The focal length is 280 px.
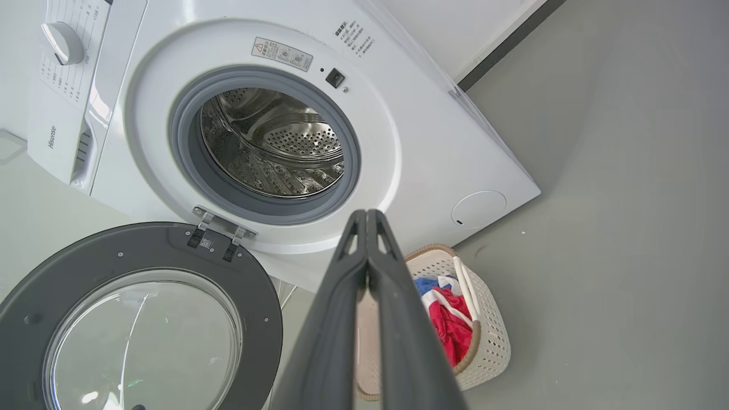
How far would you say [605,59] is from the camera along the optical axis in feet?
2.06

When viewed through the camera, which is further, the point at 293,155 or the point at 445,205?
the point at 293,155

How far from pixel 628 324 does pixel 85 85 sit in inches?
35.27

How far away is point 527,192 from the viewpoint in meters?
0.56

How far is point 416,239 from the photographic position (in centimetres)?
65.3

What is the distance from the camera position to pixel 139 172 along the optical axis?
0.52m

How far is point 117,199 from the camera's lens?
0.56 meters

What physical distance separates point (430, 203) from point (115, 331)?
60.9 centimetres

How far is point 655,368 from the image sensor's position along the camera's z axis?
344mm

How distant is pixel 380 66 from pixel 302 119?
1.698ft

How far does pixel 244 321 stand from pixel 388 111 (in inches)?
19.85

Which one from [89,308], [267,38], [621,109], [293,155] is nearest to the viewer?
[267,38]

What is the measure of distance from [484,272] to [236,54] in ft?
2.04

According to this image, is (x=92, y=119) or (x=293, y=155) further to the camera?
(x=293, y=155)

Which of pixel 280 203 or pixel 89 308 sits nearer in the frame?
pixel 89 308

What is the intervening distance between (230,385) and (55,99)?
23.14 inches

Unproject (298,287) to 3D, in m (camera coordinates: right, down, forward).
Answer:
(-0.301, 0.408, 1.330)

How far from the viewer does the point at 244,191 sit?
646 mm

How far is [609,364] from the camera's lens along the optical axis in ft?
1.26

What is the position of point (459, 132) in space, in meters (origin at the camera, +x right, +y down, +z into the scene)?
(0.164, -0.116, 0.471)

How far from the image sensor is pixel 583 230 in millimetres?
501

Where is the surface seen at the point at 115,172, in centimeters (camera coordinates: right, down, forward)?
(-46.5, -5.6, 52.1)

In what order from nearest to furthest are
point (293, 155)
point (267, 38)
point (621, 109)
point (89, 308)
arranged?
point (267, 38) < point (89, 308) < point (621, 109) < point (293, 155)
